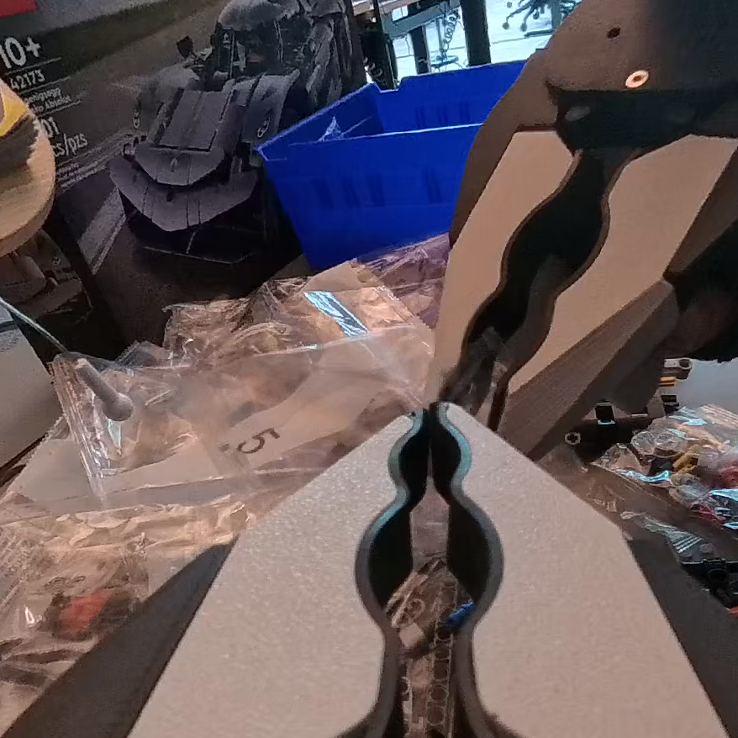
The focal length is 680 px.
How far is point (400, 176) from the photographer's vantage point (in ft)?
1.710

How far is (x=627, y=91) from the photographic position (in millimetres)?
186

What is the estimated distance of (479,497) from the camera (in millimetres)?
101

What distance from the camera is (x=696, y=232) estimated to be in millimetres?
155

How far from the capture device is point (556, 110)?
20.3 centimetres

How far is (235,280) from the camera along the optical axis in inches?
23.41

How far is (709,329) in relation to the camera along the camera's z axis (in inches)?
6.73

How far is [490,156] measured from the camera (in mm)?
209
